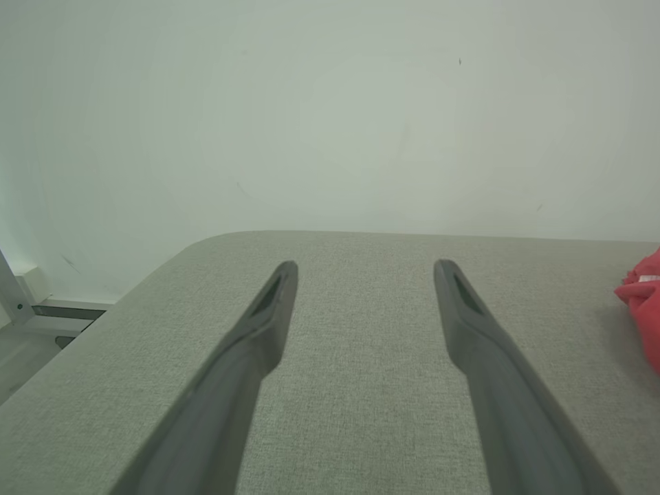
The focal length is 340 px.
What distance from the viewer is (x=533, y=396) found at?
0.201ft

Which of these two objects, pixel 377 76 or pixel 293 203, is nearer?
pixel 377 76

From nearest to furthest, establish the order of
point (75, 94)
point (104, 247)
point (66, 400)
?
point (66, 400) < point (75, 94) < point (104, 247)

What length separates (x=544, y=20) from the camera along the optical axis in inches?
19.52

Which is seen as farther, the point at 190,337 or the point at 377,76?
the point at 377,76

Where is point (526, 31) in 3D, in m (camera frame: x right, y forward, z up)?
(0.310, 0.505, 0.344)

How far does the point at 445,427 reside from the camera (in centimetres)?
21.0

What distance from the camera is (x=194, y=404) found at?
0.206 feet

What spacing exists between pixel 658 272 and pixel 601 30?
1.445ft

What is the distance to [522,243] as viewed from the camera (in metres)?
0.439

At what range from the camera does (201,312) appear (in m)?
0.348

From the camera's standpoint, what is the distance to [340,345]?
11.03 inches

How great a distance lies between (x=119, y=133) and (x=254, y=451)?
2.246ft

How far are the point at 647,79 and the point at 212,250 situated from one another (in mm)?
747

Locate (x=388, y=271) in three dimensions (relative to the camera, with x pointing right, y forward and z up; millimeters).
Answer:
(68, 380, -28)

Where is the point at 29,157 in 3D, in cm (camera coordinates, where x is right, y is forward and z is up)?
(-62.4, 73.1, 18.8)

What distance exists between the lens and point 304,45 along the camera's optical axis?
0.570 meters

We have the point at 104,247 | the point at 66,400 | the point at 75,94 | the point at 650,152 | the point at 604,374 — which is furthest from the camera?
the point at 104,247

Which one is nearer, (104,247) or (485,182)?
(485,182)

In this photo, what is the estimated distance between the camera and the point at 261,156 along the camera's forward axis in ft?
2.142

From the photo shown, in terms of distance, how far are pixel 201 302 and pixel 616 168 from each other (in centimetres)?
71.2

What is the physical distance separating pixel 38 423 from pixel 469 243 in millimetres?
473

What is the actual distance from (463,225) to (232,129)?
1.555ft
